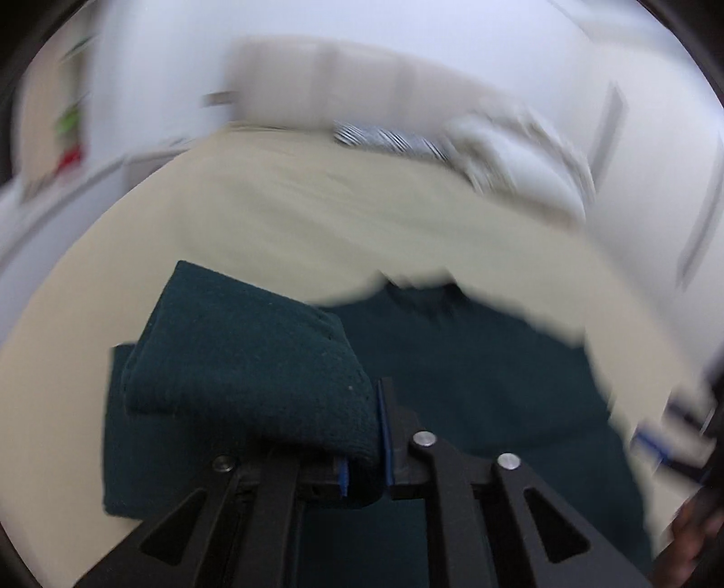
Give the depth of the spot at column 418, row 252 relative to the camera. Answer in cm. -> Around 40.7 centimetres.
Does the spot at column 506, row 301 fall at a range of less than 60 centimetres from the camera? True or false? -> True.
What depth does the camera see the spot at column 160, row 148 at? Answer in cm. -> Around 97.7 centimetres.
Depth to the spot at column 415, row 513, please. Answer in cm. -> Around 14.5 centimetres.
Tell me how far into the scene the spot at column 515, row 392 sits, measured from the camera. Answer in cm. -> Around 22.3 centimetres.
Estimate how far from the lens the spot at column 464, row 204 is. Answer in cm. -> Around 65.7 centimetres.
Could you estimate how far the spot at column 273, row 450 is from the camera? Answer in cm. -> Around 7.2 centimetres.
Estimate, in the real 3D scene, the distance from the spot at column 464, row 204 to the spot at column 160, row 148. Answer in cm. -> Around 148.1 centimetres.
